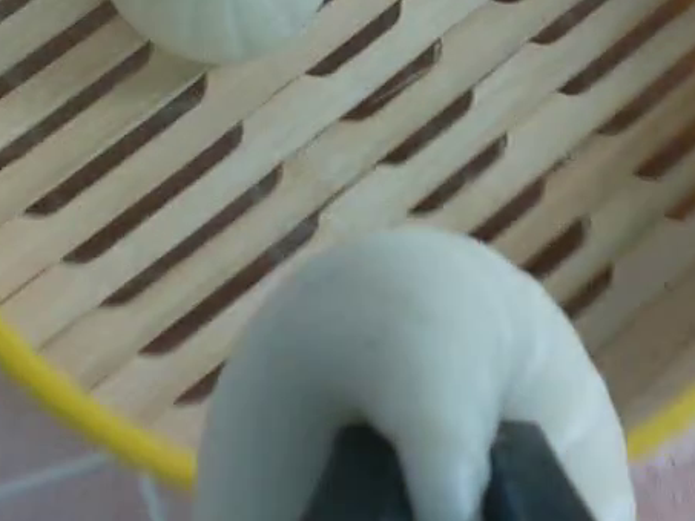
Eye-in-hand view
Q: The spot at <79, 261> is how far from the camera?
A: About 31.6 centimetres
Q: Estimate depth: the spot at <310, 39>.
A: About 33.1 centimetres
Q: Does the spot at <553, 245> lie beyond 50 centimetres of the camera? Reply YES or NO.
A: NO
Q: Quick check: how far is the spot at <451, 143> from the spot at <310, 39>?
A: About 4.2 centimetres
